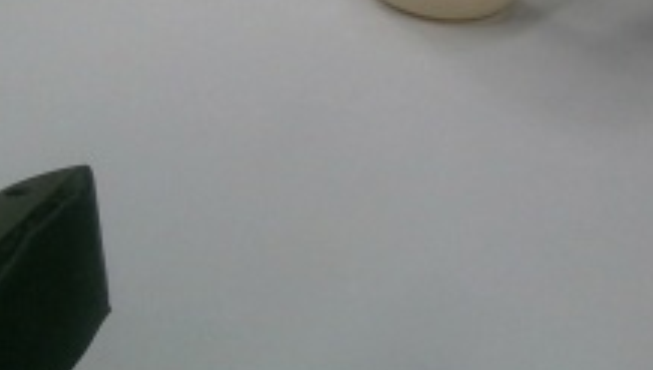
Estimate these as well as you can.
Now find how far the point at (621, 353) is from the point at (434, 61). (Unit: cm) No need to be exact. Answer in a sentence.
A string stretched from the point at (434, 61) to the point at (621, 353) would measure 20cm.
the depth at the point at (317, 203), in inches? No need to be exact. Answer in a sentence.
The z-distance from the camera to the point at (317, 203) is 10in.
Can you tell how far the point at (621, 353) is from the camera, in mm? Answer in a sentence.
Relative to the camera, the point at (621, 353) sits at a depth of 215mm.
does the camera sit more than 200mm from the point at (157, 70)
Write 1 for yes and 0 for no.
1
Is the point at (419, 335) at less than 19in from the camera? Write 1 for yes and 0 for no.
1
